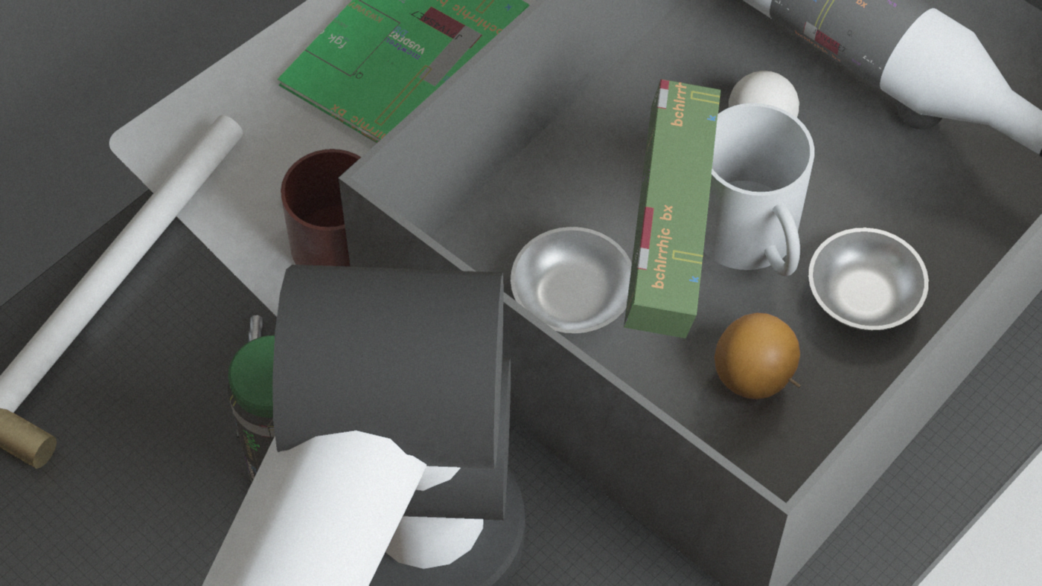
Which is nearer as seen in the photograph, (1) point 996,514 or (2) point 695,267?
(2) point 695,267

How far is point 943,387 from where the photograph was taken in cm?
149.8

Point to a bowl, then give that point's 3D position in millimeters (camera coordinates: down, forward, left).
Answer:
(868, 279), at (-11, 1592, -272)

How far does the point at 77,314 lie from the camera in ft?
5.106

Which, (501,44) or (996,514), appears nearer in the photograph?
(501,44)

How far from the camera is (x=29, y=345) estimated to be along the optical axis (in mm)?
1541

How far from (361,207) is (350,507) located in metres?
0.416

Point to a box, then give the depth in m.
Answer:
(673, 210), 1.459 m

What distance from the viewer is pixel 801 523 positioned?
1365mm

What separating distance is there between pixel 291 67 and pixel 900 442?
23.36 inches

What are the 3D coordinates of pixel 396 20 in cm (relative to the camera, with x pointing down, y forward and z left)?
(-23.1, 172.2, 10.6)

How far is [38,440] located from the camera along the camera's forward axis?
1496mm

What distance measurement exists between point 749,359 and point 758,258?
12.3 centimetres

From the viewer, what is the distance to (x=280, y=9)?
2.142 meters

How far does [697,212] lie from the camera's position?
1461 millimetres

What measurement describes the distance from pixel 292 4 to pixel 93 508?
2.653 feet

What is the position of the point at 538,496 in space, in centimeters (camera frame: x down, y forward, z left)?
(15.1, 150.4, -1.3)

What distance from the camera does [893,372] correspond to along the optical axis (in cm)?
155.4
